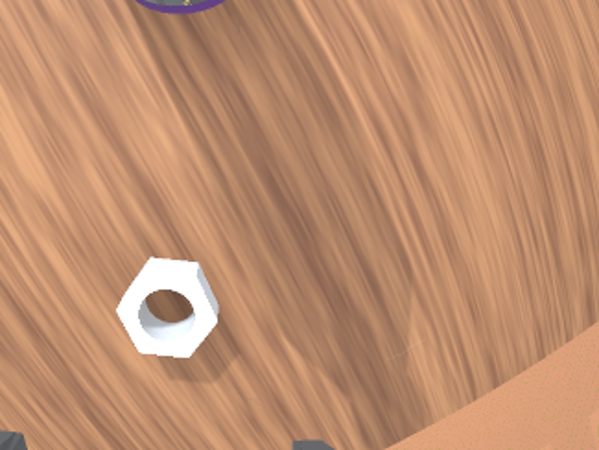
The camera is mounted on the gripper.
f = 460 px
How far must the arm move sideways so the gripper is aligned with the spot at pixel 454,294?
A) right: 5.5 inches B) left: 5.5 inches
A
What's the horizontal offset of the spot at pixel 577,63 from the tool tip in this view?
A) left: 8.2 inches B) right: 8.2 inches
B
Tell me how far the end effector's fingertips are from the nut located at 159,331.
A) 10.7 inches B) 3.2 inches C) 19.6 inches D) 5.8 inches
B
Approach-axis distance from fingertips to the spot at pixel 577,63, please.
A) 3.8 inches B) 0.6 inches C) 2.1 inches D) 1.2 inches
A
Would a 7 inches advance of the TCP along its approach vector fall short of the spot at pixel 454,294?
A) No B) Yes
A
